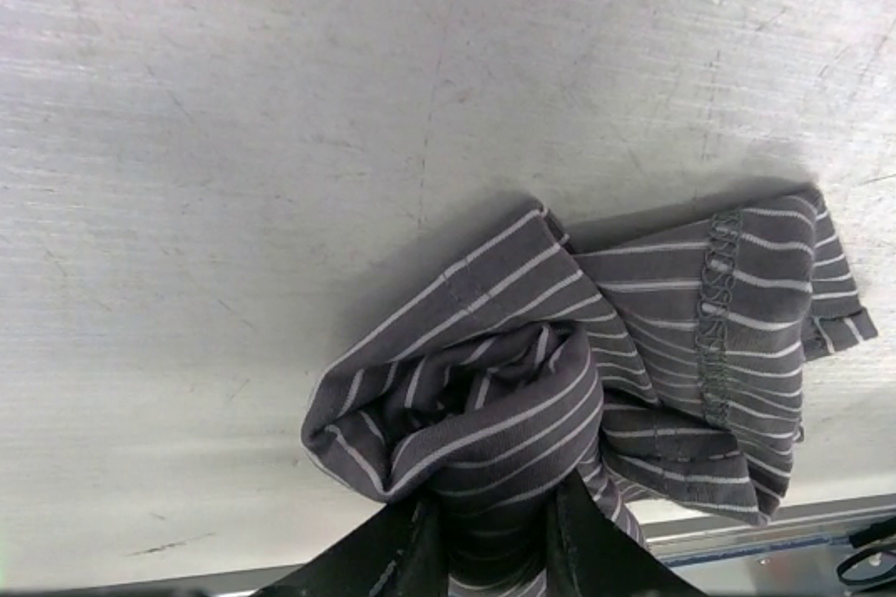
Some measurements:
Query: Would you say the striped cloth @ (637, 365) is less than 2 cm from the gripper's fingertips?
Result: no
